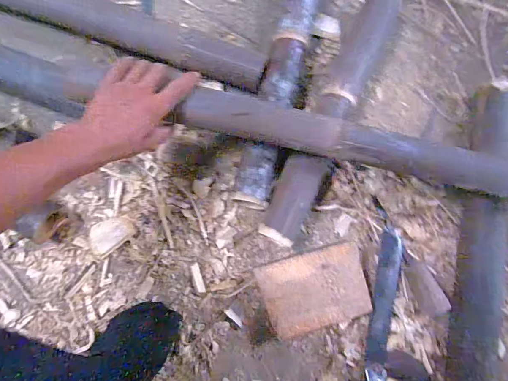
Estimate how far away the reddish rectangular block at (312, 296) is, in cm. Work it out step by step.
Endpoints: (263, 304), (364, 274)
Real size ≈ 17.0 cm
Size in pixels = √((364 − 263)² + (304 − 274)²) = 105 px
Focal length ≈ 340 px
Distance from the camera = focal length × real size ÷ size in pixels = 340 × 17.0 ÷ 105 = 55.0 cm
